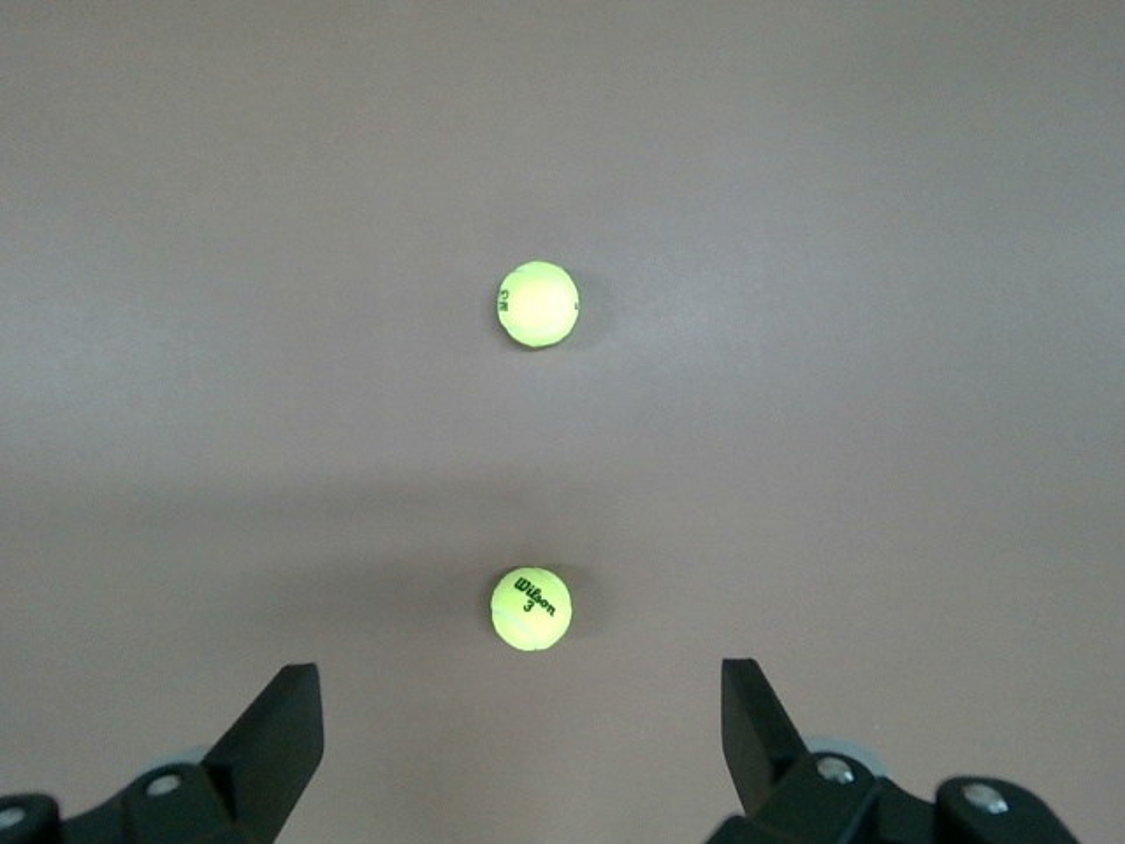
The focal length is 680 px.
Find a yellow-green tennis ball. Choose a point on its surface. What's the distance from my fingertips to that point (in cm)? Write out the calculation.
Where the fingertips would meet: at (521, 672), depth: about 16.4 cm
Yellow-green tennis ball: at (529, 598), depth: about 54.7 cm
Ahead = object depth - fingertip depth = 54.7 - 16.4 = 38.3 cm
Right of the fingertips: about -1.9 cm
Down from the fingertips: about 8.0 cm
Distance = sqrt(ahead^2 + right^2 + down^2) = sqrt(38.3^2 + (-1.9)^2 + 8.0^2) = 39.2 cm
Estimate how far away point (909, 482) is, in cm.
60.3
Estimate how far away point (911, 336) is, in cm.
59.4
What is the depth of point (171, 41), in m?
0.574
